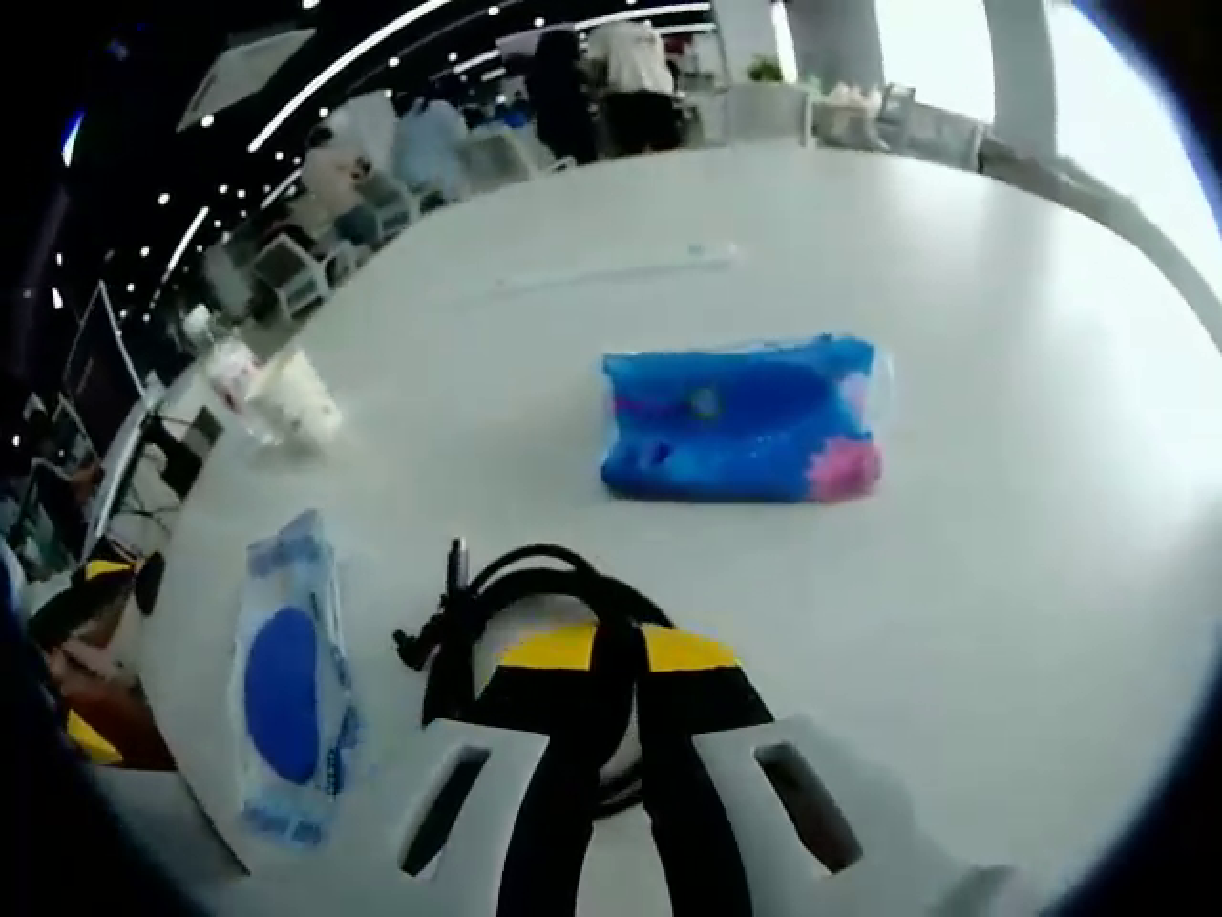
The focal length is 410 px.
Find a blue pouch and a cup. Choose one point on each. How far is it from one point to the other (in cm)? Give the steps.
Blue pouch: at (741, 421), depth ≈ 18.4 cm
Cup: at (302, 402), depth ≈ 25.6 cm
Offset across the image ≈ 31.8 cm
Depth offset = 25.6 - 18.4 = 7.2 cm
Distance = sqrt(offset across the image^2 + depth offset^2) = sqrt(31.8^2 + 7.2^2) = 32.6 cm
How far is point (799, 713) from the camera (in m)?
0.112
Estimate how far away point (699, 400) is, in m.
0.185
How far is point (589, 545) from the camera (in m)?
0.176
